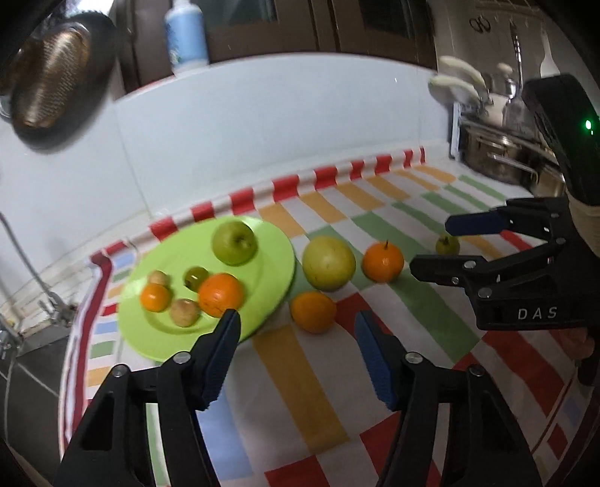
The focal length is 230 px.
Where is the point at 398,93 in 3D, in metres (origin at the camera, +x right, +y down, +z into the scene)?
(0.213, -0.339, 0.363)

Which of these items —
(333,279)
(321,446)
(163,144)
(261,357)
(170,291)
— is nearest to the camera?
(321,446)

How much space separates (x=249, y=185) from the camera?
1.146ft

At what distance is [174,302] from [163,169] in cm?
22.1

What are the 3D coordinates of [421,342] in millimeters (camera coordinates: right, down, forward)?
(101, 71, 157)

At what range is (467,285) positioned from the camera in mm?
99

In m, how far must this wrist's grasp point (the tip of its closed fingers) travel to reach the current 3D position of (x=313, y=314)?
0.045

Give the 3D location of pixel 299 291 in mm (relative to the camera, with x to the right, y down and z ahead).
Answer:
(2, 36, 220)

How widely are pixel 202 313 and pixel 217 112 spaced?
10.93 inches

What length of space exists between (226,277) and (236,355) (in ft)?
0.227

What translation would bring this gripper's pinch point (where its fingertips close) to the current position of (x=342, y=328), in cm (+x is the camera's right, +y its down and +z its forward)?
(3.8, 2.7, 5.2)

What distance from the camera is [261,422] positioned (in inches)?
5.04

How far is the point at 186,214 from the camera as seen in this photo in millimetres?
321

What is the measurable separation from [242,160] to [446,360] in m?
0.369

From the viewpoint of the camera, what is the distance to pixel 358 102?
350 mm

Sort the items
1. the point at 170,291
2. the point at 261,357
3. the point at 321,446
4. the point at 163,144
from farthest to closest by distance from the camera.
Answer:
the point at 163,144
the point at 170,291
the point at 261,357
the point at 321,446

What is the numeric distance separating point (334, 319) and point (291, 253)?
8.7 cm

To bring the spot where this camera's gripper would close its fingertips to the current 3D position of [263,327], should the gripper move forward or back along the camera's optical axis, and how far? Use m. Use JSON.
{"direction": "forward", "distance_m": 0.062}

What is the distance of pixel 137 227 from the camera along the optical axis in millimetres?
307

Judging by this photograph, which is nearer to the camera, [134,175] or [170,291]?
[170,291]

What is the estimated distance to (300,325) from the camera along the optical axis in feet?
0.585

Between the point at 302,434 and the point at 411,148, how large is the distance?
0.542 meters

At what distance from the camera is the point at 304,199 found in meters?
0.371

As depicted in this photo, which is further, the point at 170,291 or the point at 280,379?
the point at 170,291

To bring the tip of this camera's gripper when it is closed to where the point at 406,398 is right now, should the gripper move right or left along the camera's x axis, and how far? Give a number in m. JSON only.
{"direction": "right", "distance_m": 0.036}

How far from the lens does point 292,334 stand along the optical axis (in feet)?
0.605

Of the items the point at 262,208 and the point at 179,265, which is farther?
the point at 262,208
